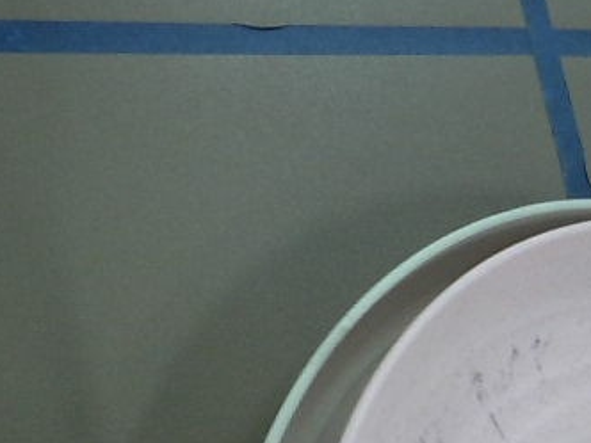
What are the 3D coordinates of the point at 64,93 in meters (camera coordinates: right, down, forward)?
(-0.063, -0.035, 0.224)

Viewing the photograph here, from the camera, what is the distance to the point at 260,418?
21.2 centimetres

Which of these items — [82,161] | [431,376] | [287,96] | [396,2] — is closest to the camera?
[431,376]

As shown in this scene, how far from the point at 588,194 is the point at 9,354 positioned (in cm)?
17.8

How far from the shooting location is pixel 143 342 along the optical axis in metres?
0.210

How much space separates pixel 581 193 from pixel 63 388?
0.546ft

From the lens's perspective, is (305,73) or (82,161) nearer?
(82,161)

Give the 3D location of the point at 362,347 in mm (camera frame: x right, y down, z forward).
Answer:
(17, 32, 207)

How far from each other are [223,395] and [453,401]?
5.7 centimetres

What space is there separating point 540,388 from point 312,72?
0.110m

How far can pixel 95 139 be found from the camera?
0.222 meters

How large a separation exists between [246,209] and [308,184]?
2.0 cm

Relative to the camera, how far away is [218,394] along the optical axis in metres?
0.211

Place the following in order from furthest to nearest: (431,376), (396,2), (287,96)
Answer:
(396,2) → (287,96) → (431,376)

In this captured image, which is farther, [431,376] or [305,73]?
[305,73]

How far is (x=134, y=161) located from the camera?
0.224m

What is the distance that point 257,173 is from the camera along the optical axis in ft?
0.768

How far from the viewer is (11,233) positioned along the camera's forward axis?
0.208 meters

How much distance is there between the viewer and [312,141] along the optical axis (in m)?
0.242

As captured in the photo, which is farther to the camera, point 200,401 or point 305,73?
point 305,73

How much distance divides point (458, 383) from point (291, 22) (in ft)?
0.389

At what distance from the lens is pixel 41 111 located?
22.0 centimetres

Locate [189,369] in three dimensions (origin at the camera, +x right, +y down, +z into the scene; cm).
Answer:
(-2.7, 3.8, 21.1)
